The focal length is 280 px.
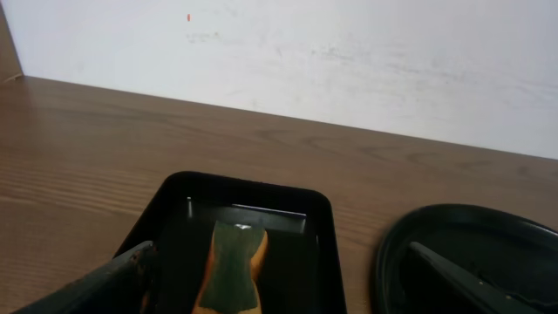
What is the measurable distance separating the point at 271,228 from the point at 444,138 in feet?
1.611

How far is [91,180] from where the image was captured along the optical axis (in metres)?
0.357

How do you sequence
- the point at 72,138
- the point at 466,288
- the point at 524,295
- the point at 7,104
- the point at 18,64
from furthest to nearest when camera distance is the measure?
the point at 18,64 → the point at 7,104 → the point at 72,138 → the point at 524,295 → the point at 466,288

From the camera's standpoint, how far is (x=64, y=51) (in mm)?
571

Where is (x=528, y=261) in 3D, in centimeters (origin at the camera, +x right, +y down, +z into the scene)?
(30.6, 12.8, 34.8)

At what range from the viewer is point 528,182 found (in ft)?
1.754

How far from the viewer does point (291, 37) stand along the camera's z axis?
1.714ft

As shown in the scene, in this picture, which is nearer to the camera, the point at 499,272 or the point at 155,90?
the point at 499,272

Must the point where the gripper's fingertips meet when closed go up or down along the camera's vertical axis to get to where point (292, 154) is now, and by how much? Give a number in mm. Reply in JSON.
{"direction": "up", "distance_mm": 40}

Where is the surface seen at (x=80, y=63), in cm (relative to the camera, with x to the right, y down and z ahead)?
(-41.8, -19.7, 58.1)

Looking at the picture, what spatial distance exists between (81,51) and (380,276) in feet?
2.200

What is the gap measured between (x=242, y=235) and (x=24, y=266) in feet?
0.636

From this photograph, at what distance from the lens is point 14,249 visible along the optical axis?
262 millimetres

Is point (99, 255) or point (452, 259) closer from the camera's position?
point (99, 255)

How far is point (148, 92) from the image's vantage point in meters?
0.607

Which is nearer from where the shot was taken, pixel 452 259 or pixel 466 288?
pixel 466 288

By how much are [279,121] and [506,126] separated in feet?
1.611

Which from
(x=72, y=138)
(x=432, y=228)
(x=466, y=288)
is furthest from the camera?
(x=72, y=138)

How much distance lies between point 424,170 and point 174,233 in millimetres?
431

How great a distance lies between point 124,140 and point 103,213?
166 millimetres

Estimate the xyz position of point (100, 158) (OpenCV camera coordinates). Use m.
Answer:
(-0.257, 0.000, 0.398)

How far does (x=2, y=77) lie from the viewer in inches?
22.23

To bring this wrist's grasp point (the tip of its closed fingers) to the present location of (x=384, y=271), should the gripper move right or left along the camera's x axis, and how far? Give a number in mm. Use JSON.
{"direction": "right", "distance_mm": 106}

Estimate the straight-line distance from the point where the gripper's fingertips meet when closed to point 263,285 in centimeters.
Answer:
19.4

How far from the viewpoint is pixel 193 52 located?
554 mm

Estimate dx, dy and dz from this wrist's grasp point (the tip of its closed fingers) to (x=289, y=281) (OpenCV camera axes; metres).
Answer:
(0.008, 0.086, 0.180)

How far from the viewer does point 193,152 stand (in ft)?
1.466
